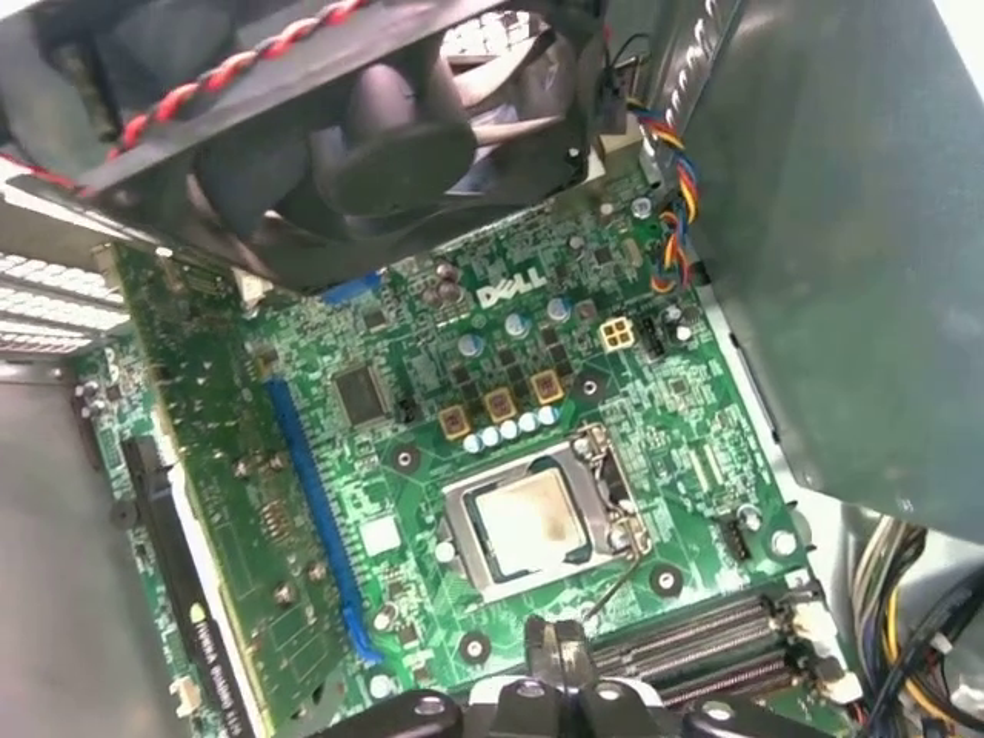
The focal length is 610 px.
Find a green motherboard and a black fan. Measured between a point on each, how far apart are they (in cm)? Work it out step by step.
Green motherboard: pixel (489, 438), depth ≈ 22.3 cm
Black fan: pixel (363, 146), depth ≈ 12.0 cm
Gap in the image plane ≈ 7.3 cm
Depth gap = 22.3 − 12.0 = 10.3 cm
Total distance = √(gap in the image plane² + depth gap²) = √(7.3² + 10.3²) = 12.6 cm
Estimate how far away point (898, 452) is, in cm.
14.8
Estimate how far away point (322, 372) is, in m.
0.24
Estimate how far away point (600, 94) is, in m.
0.14
